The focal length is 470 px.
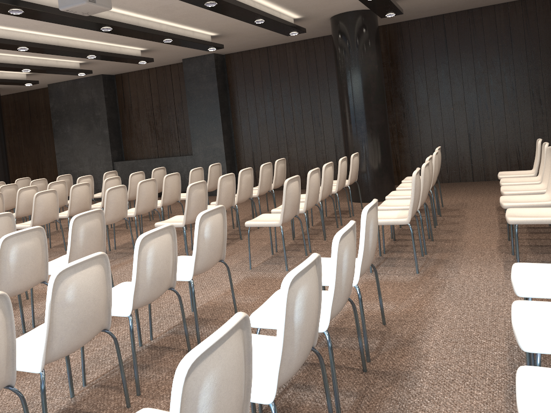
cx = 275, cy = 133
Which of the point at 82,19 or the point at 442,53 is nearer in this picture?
the point at 82,19

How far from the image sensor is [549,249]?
175 inches

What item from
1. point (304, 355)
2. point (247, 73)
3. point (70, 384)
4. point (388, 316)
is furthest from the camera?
point (247, 73)

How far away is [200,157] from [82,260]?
8430 mm

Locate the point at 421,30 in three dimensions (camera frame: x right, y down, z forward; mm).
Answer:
(2763, -1952, 8952)

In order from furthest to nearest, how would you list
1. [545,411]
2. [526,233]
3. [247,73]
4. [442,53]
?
[247,73]
[442,53]
[526,233]
[545,411]

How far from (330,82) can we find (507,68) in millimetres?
3277

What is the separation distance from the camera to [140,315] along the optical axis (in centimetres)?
387

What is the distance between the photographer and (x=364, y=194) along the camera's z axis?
25.5ft

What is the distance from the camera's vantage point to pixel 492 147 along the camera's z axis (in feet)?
28.1

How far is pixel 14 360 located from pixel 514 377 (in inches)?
95.0

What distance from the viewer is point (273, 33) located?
888cm

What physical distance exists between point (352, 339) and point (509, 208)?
205cm

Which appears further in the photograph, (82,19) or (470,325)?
(82,19)

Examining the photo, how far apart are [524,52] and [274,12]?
457 cm

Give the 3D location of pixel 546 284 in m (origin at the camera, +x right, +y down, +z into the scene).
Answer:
(1.41, 0.78, 2.45)

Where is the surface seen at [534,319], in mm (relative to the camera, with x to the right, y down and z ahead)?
(1146, 825, 2091)

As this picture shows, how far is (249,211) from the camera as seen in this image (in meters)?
8.19

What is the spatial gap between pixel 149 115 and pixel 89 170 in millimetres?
2179

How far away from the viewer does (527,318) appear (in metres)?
2.10

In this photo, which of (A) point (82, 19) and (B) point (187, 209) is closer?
(B) point (187, 209)

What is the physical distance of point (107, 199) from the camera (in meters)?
5.73

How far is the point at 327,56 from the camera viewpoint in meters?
9.71
